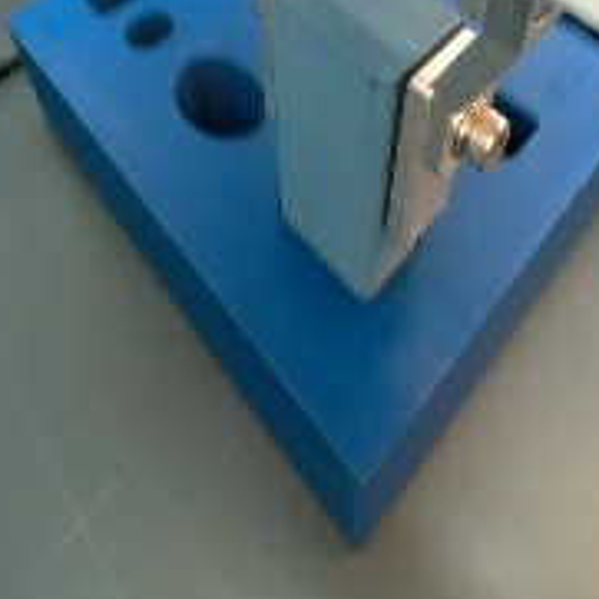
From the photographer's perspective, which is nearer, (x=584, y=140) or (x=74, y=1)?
(x=584, y=140)

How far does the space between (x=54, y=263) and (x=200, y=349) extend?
8.0cm

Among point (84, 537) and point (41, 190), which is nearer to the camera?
point (84, 537)

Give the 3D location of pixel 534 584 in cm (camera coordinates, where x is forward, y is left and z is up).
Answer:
(16.6, -7.5, -6.8)

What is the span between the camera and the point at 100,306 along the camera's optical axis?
225mm

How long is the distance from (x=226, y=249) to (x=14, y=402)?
0.10m

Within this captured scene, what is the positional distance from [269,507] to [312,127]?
10.0 cm

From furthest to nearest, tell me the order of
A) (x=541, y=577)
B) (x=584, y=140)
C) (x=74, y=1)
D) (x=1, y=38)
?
(x=1, y=38) → (x=74, y=1) → (x=584, y=140) → (x=541, y=577)

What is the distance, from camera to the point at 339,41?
117 mm

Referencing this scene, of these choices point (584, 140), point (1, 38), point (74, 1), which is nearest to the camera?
point (584, 140)

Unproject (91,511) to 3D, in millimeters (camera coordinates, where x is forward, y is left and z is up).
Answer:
(186, 72, -55)

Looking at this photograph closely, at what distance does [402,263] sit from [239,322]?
53 millimetres

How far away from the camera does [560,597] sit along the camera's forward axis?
16.4 cm

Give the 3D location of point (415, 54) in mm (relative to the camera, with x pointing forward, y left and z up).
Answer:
(113, -26, 41)

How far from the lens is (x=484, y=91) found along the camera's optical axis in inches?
4.16

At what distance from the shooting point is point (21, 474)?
19.4 cm

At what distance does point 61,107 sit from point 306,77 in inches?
5.64

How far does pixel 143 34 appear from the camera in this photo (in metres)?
0.24

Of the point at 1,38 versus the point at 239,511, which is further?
the point at 1,38

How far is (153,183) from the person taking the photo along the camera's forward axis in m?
0.19

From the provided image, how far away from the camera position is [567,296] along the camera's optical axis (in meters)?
0.21

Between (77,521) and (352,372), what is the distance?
107mm

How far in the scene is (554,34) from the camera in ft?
0.71
